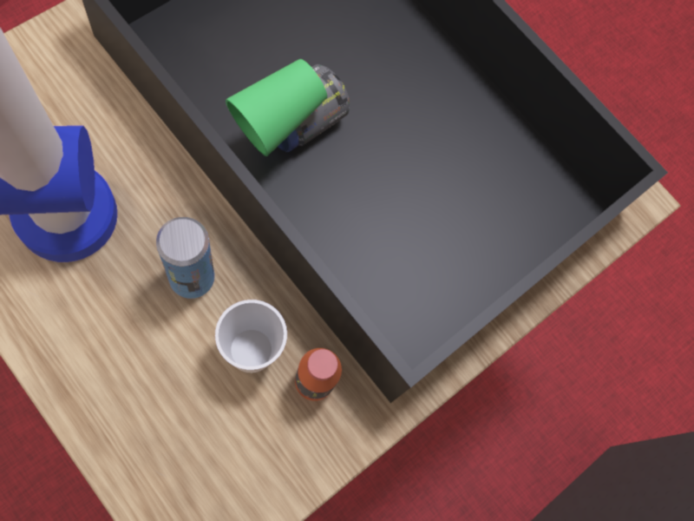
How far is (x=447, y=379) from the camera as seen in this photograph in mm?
898

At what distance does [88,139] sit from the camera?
2.648ft

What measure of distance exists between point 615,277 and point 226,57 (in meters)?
1.144

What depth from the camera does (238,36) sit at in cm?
100.6

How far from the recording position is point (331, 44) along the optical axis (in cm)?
101.9

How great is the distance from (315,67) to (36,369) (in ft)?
1.570

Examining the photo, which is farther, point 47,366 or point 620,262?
point 620,262

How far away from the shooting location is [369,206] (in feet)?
3.125

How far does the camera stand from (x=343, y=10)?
1.038m

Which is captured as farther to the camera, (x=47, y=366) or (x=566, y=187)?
(x=566, y=187)

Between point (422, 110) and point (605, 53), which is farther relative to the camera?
point (605, 53)

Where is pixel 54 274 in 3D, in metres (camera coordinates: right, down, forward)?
(-0.339, 0.017, 0.883)

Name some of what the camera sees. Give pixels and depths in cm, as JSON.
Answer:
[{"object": "cup", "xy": [251, 335], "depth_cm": 88.3}, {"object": "bottle", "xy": [317, 373], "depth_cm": 77.6}, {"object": "can", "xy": [186, 256], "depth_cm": 76.9}]

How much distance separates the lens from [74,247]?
860mm

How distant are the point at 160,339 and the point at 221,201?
0.603 ft

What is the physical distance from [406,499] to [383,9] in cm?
98.4

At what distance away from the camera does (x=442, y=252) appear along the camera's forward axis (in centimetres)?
94.5

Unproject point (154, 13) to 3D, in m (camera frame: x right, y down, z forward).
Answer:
(-0.253, -0.324, 1.002)
